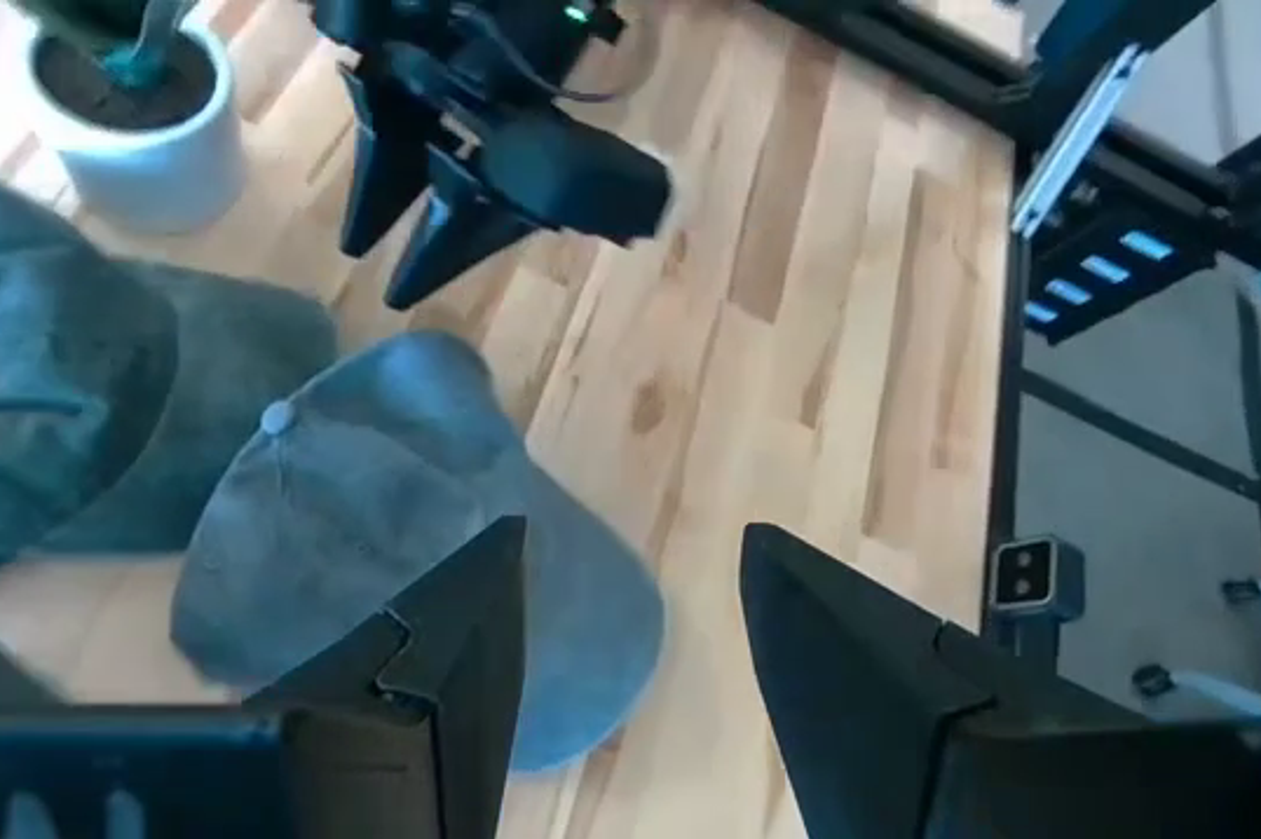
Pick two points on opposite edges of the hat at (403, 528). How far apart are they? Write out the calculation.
Actual size ≈ 22.0 cm
Edges: (227, 476), (662, 606)
Size in pixels = √((662 - 227)² + (606 - 476)²) = 454 px
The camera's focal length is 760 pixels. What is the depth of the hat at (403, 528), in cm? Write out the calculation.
Distance = focal length × actual size / size in pixels = 760 × 22.0 / 454 = 36.8 cm
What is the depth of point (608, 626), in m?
0.376
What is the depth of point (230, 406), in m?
0.365
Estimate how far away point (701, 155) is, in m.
0.575
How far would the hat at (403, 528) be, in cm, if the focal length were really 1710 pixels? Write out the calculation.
Distance = focal length × actual size / size in pixels = 1710 × 22.0 / 454 = 82.9 cm
